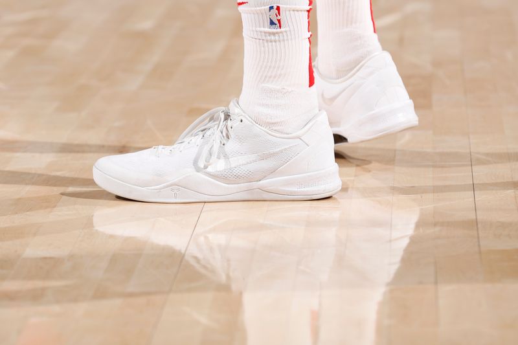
**Along the viewing direction, how far away is the nike swoosh logo at (243,160)?**
1.60 m

**Estimate how far from the lens the shoe outsole at (228,192) is.**
1.61 m

**Of pixel (405,108) and pixel (438,257), which sits deeper in the scene?**
pixel (405,108)

**Checking: how far is pixel (397,164) from my camera right now?**
1.74 m

**distance camera pixel (287,72)**
1.58 m

